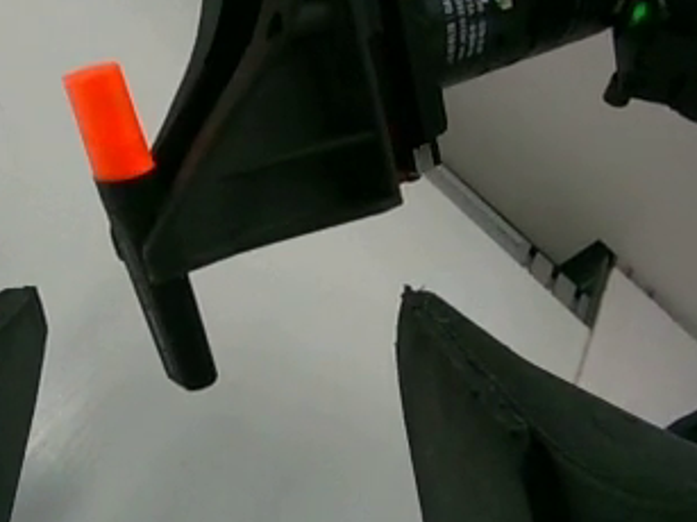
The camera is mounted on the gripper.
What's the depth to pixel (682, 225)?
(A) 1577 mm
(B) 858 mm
(B)
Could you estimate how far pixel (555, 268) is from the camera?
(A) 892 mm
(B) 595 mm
(A)
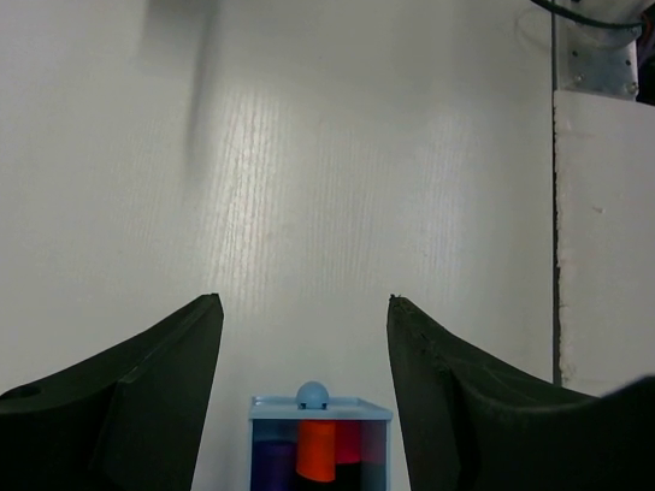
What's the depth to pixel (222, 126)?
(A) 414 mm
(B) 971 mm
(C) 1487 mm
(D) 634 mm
(A)
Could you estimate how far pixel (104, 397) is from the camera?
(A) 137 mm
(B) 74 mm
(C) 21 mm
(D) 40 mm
(B)
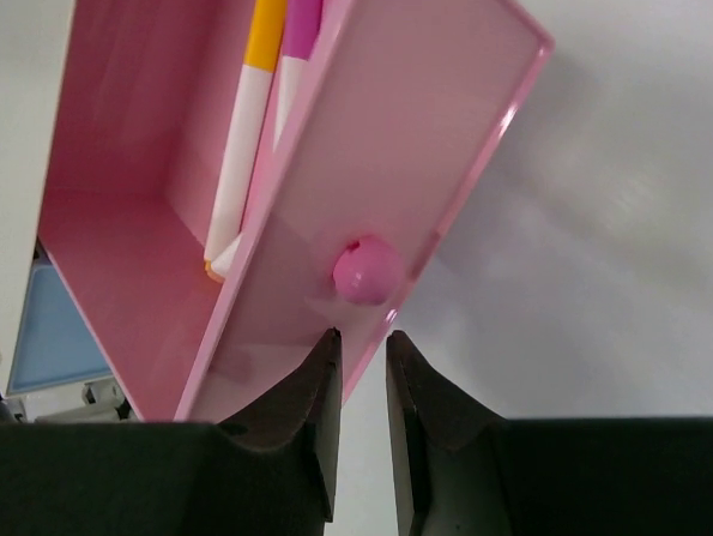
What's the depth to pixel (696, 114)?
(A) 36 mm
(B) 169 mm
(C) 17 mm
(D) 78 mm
(B)
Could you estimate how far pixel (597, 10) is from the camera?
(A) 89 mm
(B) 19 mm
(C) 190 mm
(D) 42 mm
(C)
